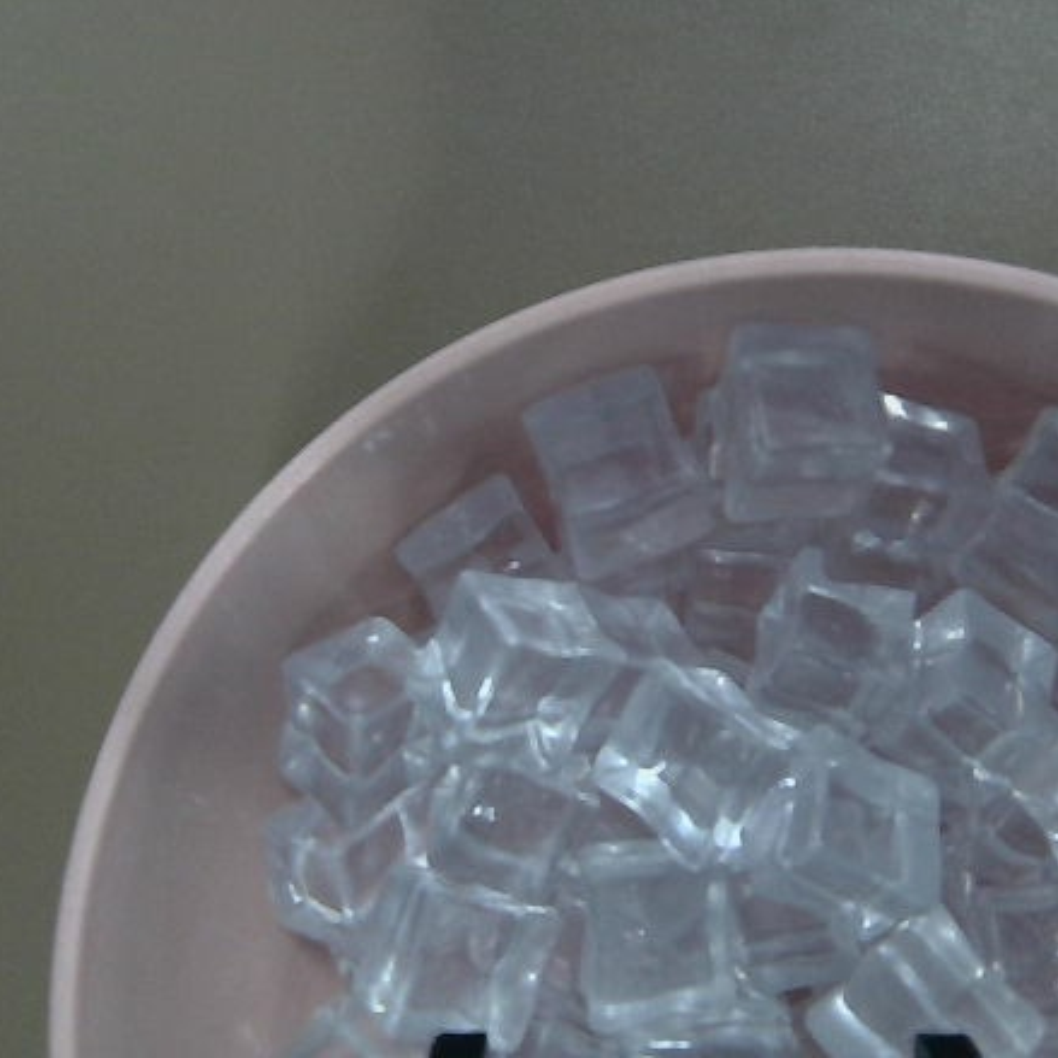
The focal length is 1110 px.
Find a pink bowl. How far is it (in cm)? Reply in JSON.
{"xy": [174, 962], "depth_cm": 16.7}
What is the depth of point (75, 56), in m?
0.27
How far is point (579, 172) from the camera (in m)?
0.25
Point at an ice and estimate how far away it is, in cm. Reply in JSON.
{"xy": [630, 490], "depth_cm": 16.9}
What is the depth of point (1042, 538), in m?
0.17
